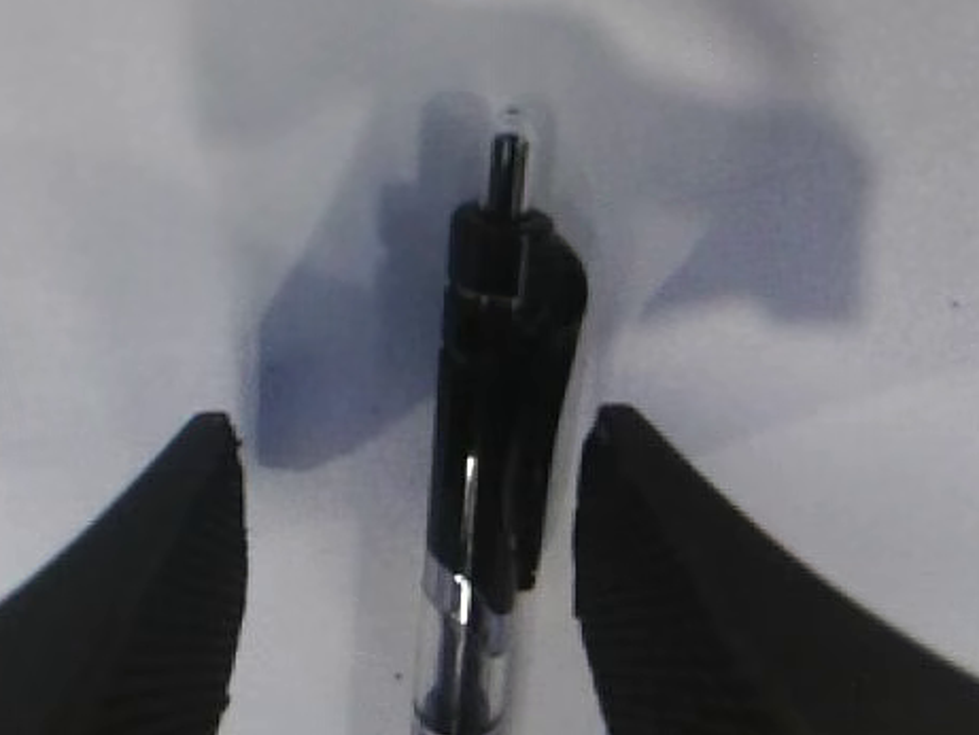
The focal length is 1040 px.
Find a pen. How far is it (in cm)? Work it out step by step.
Pixel: (517, 292)
Endpoints: (433, 439), (550, 449)
Span in the image = √((550 − 433)² + (449 − 439)²) = 117 px
Actual span ≈ 1.4 cm
Depth = focal length × actual span ÷ span in the image = 1040 × 1.4 ÷ 117 = 12.4 cm
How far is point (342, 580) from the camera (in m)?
0.137
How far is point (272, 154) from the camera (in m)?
0.120
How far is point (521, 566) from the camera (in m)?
0.127
